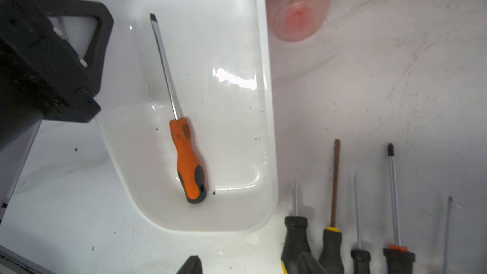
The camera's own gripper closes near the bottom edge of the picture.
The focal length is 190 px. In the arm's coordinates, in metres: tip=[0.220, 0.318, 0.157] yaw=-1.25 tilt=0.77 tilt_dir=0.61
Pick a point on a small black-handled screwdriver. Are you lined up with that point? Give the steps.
Small black-handled screwdriver: at (295, 246)
Spot straight below the gripper: (281, 237)
Offset right in the picture ≈ 0.017 m
Offset up in the picture ≈ -0.005 m
Picture right, in the arm's axes = (cos(yaw), sin(yaw)) = (cos(-1.25), sin(-1.25)) = (0.315, -0.949)
Picture up, in the arm's axes = (-sin(yaw), cos(yaw)) = (0.949, 0.315)
Move = offset right * picture right + offset up * picture up = 0.017 * (0.315, -0.949) + (-0.005) * (0.949, 0.315) = (0.001, -0.018) m
New position = tip + move = (0.220, 0.318) + (0.001, -0.018) = (0.221, 0.300) m
Distance to move = sqrt(0.001^2 + (-0.018)^2) = 0.018 m
Lined up (within 0.02 m)? 0.018 < 0.02, so yes
